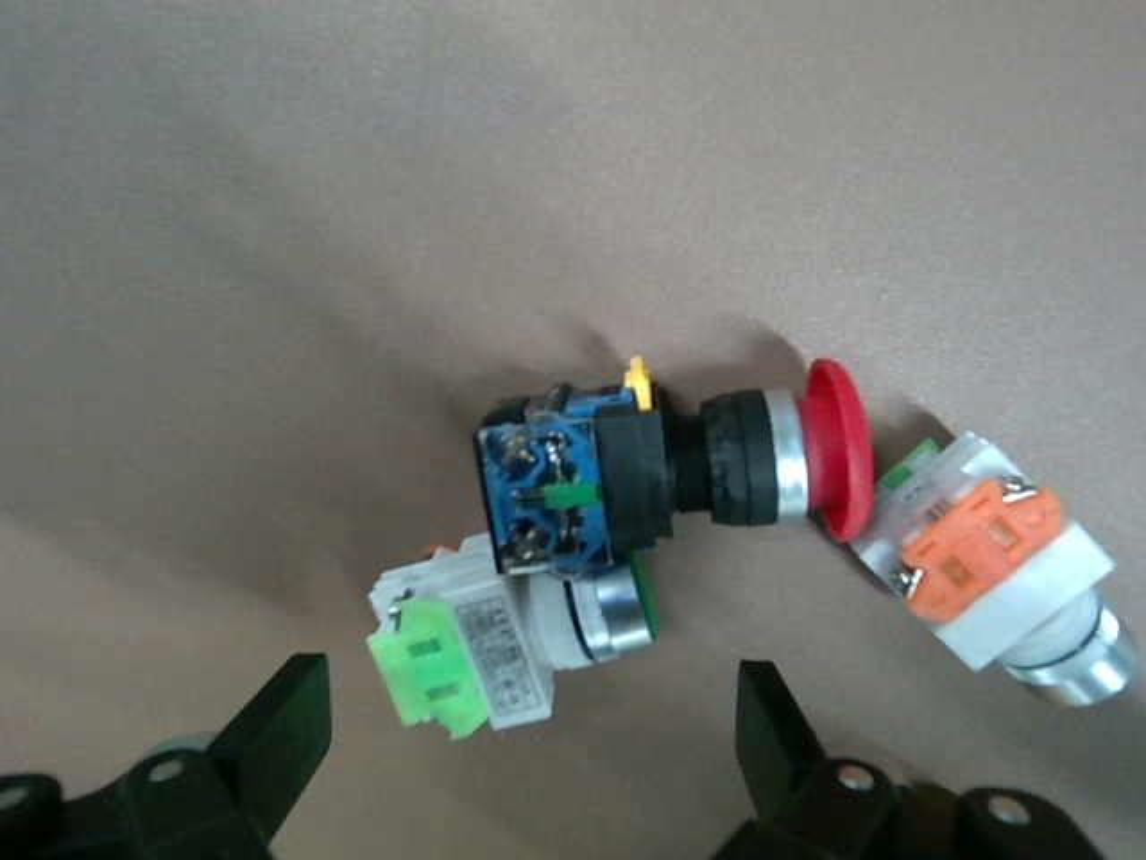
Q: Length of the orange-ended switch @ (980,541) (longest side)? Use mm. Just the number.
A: 35
